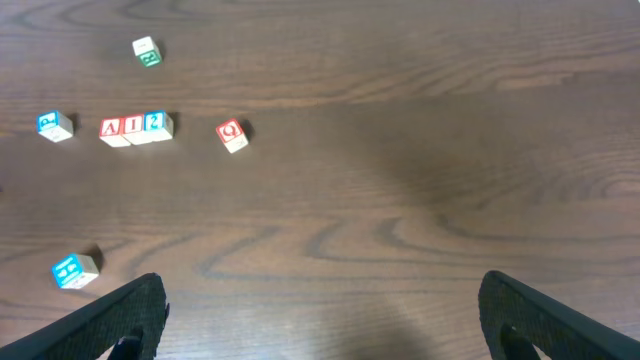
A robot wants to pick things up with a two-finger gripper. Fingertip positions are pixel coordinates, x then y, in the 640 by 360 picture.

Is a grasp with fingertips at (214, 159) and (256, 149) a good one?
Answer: No

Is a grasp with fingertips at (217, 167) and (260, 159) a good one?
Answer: No

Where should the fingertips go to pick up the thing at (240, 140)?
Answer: [[218, 148], [250, 130]]

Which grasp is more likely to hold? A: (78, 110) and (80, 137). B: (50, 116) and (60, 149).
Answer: B

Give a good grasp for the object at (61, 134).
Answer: [[37, 135], [84, 118]]

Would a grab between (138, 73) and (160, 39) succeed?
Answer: Yes

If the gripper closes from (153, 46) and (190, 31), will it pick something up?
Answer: No

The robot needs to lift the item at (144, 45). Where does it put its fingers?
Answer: [[136, 61], [166, 50]]

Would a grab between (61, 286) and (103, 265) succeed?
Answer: Yes

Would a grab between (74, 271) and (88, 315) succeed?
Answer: No

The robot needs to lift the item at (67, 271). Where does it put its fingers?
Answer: [[75, 251], [90, 292]]

